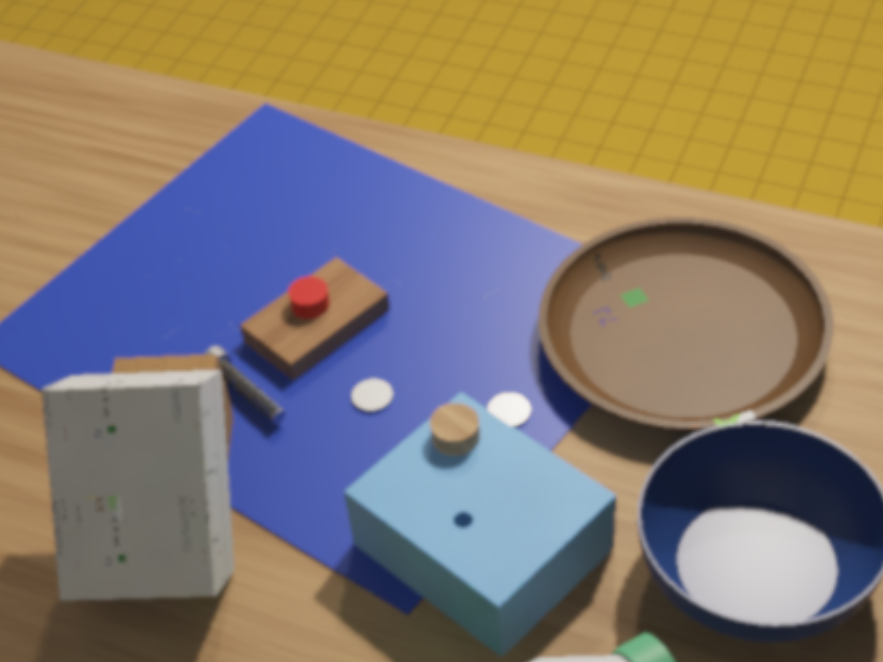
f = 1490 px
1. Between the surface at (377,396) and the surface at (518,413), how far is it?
approx. 6.5 centimetres
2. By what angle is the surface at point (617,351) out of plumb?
approx. 90°
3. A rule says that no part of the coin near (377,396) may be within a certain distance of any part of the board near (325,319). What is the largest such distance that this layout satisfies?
approx. 2.5 centimetres
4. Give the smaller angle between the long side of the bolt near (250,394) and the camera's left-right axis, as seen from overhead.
approx. 48°
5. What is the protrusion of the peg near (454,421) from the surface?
approx. 1.0 centimetres
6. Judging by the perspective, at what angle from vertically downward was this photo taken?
approx. 44°
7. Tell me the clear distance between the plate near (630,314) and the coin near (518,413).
approx. 1.9 centimetres
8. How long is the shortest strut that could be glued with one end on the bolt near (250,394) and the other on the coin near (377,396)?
approx. 3.1 centimetres
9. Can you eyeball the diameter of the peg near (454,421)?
approx. 2.0 centimetres
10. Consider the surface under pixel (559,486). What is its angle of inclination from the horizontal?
approx. 0°
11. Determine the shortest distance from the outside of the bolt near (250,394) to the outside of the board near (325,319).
approx. 1.3 centimetres
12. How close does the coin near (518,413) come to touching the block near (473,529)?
approx. 1.7 centimetres
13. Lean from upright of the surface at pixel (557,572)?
approx. 0°
